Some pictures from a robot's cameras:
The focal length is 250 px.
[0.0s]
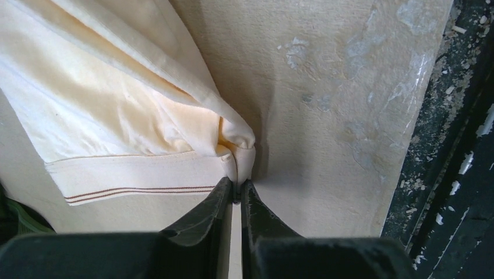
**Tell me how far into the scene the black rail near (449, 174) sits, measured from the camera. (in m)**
Somewhere near 0.114 meters.

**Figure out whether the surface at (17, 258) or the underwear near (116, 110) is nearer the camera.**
The surface at (17, 258) is closer.

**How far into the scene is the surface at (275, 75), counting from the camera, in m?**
Its depth is about 0.117 meters.

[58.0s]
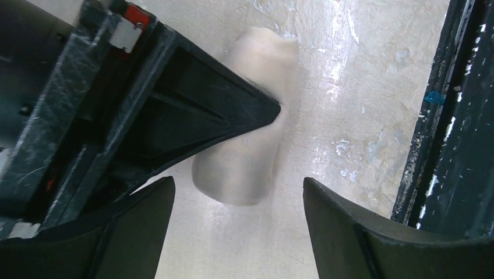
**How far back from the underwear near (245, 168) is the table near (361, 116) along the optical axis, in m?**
About 0.032 meters.

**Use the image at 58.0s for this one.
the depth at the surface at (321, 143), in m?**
It's about 0.190 meters away.

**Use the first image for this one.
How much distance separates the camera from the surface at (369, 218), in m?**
The surface at (369, 218) sits about 0.143 meters away.

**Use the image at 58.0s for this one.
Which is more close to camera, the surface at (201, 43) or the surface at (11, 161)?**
The surface at (11, 161) is in front.

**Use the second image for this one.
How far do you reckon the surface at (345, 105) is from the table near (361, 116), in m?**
Looks like 0.015 meters.

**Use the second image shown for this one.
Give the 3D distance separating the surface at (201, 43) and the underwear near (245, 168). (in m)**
Just about 0.092 meters.

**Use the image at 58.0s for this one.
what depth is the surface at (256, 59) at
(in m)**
0.143 meters.

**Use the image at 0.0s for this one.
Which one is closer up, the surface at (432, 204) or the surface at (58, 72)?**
Pretty sure it's the surface at (432, 204).

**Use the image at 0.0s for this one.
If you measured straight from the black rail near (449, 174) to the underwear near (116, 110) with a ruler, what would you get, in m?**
I get 0.177 meters.

